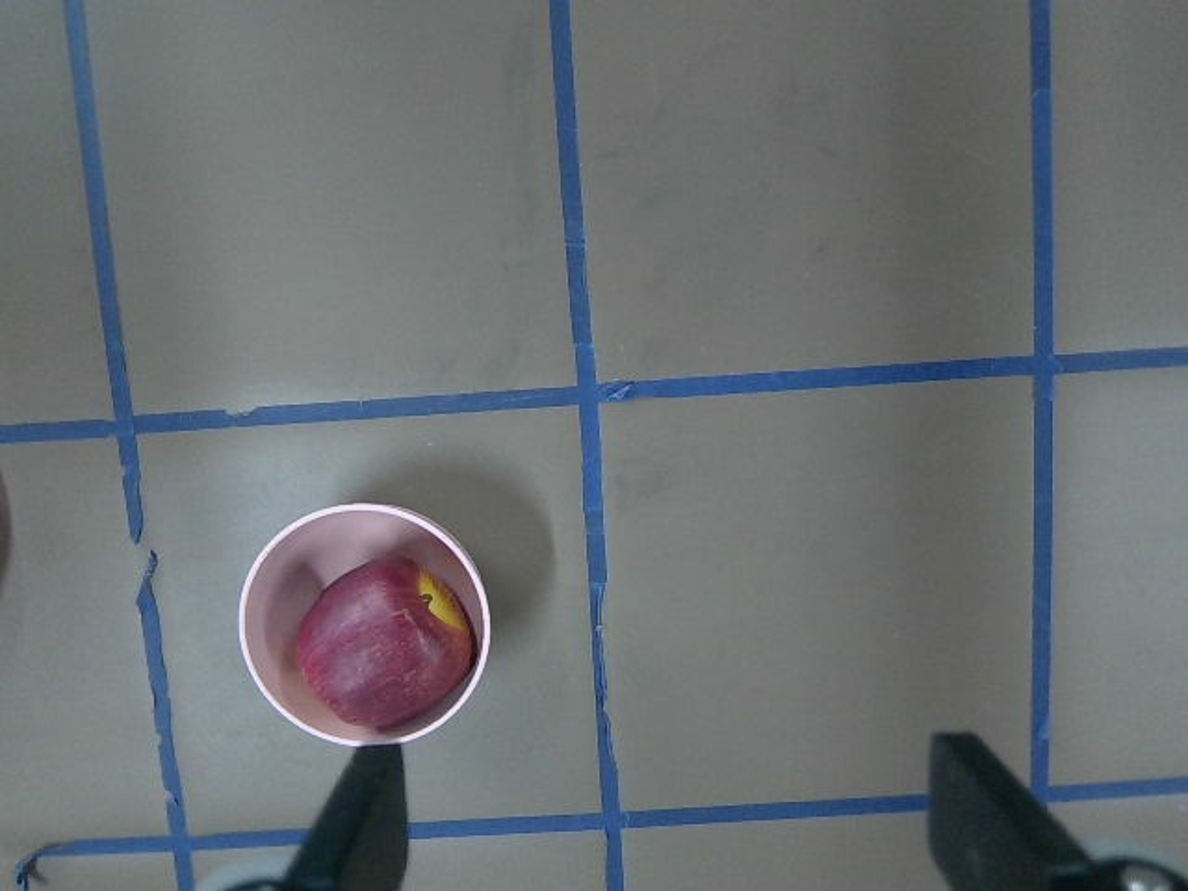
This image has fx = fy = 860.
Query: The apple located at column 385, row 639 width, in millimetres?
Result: About 78 millimetres, judging by the image.
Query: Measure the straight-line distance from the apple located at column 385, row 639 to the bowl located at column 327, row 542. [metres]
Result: Around 0.079 metres, point to point.
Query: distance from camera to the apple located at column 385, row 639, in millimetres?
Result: Around 396 millimetres.
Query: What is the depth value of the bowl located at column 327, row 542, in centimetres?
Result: It's 45.1 centimetres away.
